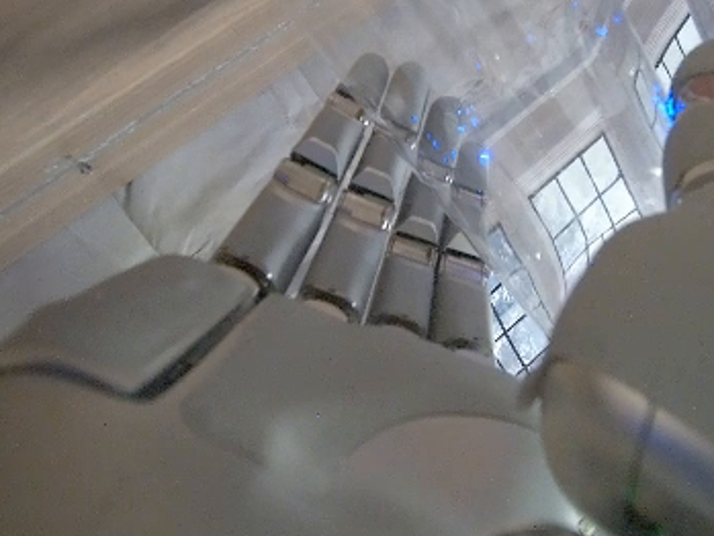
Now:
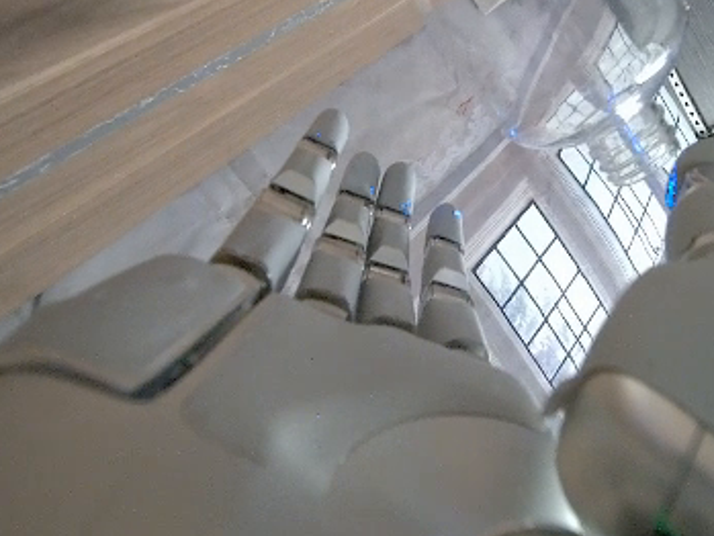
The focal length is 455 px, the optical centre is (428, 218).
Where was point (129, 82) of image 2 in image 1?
[204, 62]
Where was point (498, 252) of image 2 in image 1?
[557, 183]
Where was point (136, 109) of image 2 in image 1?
[210, 72]
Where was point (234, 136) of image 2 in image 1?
[303, 51]
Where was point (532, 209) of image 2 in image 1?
[601, 141]
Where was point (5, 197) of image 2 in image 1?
[98, 155]
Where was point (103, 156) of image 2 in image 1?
[181, 104]
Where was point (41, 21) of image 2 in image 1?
[123, 63]
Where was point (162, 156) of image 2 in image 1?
[234, 85]
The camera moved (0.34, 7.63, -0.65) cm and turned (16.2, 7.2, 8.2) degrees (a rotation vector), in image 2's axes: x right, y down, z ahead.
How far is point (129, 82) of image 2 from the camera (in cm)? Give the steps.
Same point in image 1: (204, 62)
Lens distortion: small, but non-square pixels can throw off triangulation
Depth ≈ 23.7 cm
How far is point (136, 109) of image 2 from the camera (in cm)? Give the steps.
Same point in image 1: (210, 72)
Lens distortion: small, but non-square pixels can throw off triangulation
Depth ≈ 26.8 cm
